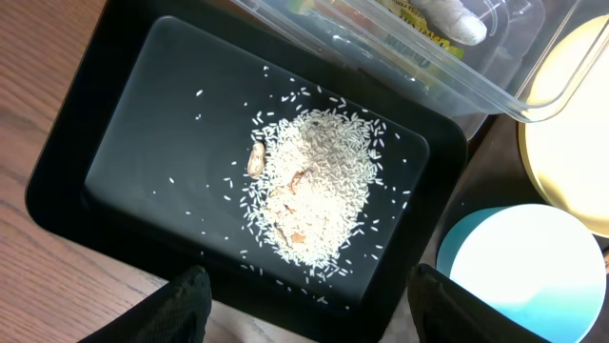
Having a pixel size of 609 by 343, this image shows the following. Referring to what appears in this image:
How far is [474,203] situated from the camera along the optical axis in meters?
0.265

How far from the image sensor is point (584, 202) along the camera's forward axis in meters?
0.267

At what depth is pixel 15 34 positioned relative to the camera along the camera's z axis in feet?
0.780

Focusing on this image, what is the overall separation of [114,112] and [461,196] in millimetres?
293

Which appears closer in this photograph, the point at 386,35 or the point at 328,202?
the point at 386,35

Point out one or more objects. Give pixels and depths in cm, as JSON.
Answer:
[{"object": "black tray", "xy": [125, 106], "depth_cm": 24.3}, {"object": "rice", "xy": [314, 186], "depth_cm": 24.7}]

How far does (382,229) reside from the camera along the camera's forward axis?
0.859 feet

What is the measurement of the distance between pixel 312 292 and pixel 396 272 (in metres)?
0.072

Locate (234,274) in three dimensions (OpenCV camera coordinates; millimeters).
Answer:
(-59, 84, 253)

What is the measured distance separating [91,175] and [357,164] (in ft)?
0.702

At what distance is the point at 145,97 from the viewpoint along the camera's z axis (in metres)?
0.244

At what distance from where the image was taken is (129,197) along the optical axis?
24.8 cm

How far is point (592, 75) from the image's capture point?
0.847ft

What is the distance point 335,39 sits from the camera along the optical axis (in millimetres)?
236

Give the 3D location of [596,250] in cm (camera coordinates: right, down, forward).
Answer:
(21.1, 5.7, 22.4)

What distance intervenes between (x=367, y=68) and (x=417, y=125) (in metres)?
0.060

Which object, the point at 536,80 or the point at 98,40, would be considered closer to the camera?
the point at 98,40
